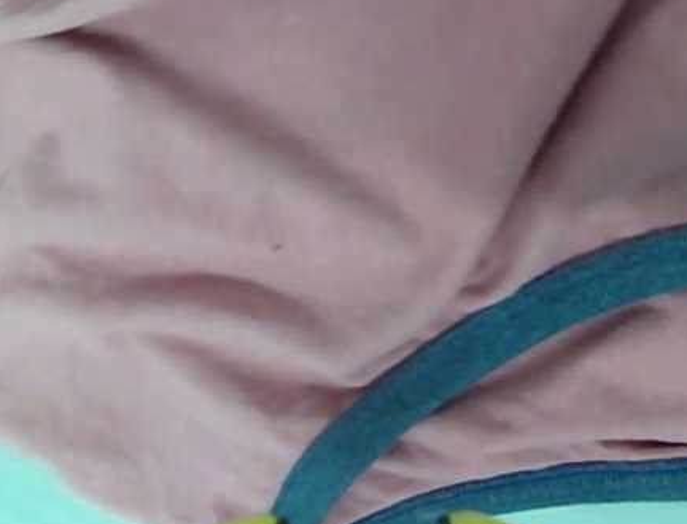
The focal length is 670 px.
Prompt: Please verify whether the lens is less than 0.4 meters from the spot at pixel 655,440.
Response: Yes.

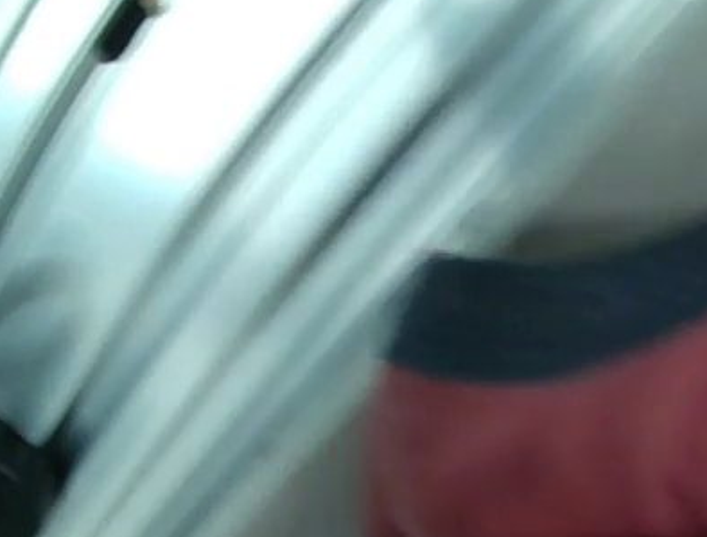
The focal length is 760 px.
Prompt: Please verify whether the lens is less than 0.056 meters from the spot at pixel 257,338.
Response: No.

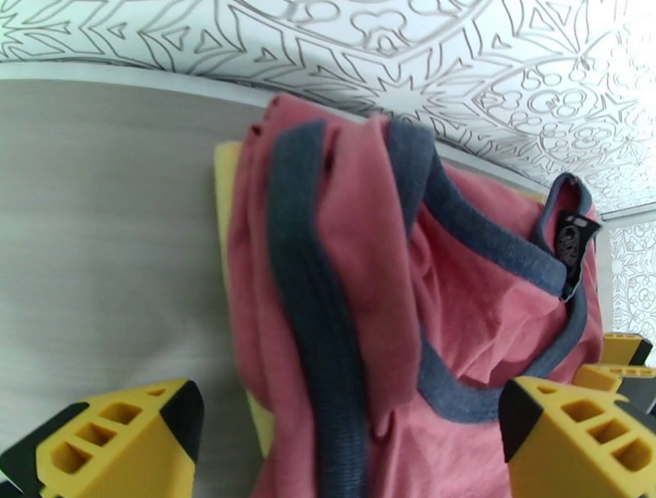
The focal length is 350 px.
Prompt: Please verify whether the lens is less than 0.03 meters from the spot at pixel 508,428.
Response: No.

